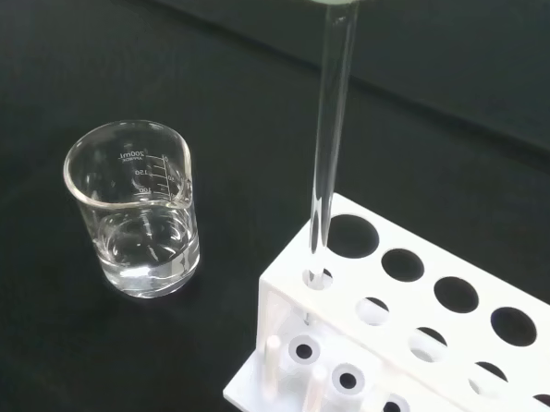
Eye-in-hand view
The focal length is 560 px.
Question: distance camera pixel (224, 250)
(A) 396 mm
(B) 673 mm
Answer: A

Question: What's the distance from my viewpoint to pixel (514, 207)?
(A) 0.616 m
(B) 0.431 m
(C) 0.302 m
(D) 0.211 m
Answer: B

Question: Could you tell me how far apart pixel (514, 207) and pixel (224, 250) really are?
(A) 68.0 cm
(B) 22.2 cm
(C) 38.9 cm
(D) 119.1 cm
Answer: B

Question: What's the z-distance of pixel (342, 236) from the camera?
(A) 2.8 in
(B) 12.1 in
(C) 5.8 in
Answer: B

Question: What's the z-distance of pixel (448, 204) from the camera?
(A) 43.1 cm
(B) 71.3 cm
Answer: A

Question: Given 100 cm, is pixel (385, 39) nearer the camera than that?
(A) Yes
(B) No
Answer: A

